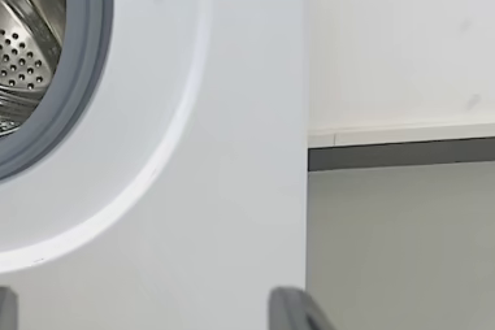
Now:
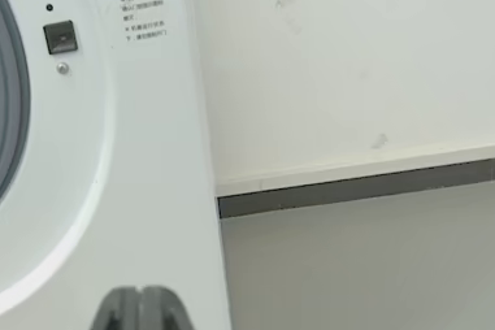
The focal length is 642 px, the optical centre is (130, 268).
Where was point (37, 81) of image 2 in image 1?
[121, 0]
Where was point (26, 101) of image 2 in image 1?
[108, 23]
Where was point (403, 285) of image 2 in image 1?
[483, 260]
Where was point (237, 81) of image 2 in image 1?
[322, 24]
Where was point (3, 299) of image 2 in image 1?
[63, 240]
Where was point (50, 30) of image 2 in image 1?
out of view
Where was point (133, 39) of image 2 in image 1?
out of view
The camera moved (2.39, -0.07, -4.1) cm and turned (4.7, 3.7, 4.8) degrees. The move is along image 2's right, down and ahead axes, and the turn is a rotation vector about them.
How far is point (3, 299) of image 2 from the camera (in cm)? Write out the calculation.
Same point in image 1: (63, 240)
Lens distortion: small
Corrected for the turn = (63, 240) rotated by (-4.7, -3.7, -4.8) degrees = (21, 300)
Parallax in x = 21 - 3 = 18 px
Pixels from centre = 21 - 130 = -109 px
Depth = (focal length * move right - pixels from centre * move ahead) / parallax = (642 * 2.39 - (-109) * (-4.1)) / 18 = (1534.38 - 446.9) / 18 = 1087.48 / 18 = 60.4 cm
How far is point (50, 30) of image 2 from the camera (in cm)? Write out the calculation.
Same point in image 1: out of view, so can't triangulate
Depth ≈ 47.4 cm
